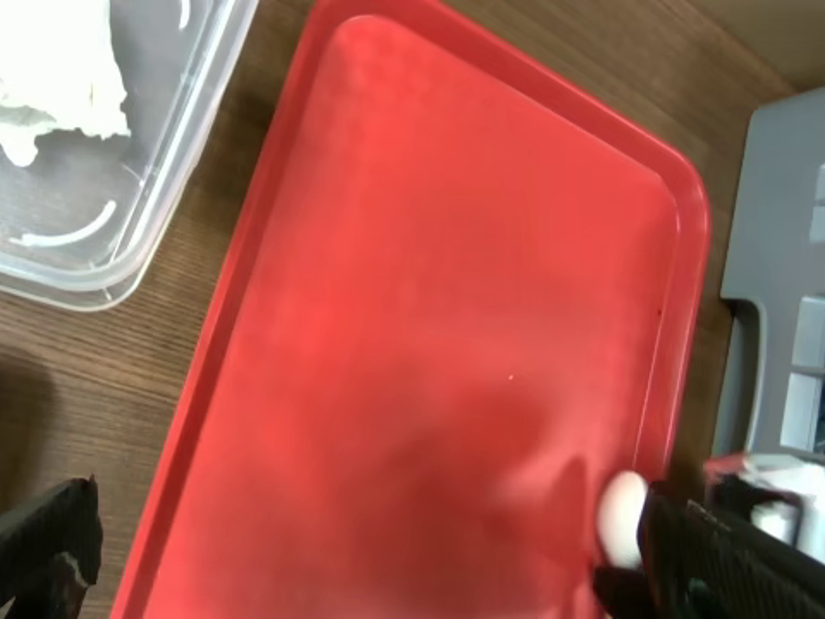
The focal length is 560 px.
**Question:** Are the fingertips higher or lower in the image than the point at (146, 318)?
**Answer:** lower

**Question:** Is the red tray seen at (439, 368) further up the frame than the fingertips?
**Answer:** yes

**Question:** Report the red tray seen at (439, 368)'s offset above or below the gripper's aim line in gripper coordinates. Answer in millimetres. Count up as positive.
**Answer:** -90

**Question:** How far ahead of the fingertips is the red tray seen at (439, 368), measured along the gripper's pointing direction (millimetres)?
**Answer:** 190

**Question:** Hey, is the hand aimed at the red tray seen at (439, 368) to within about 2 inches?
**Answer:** no

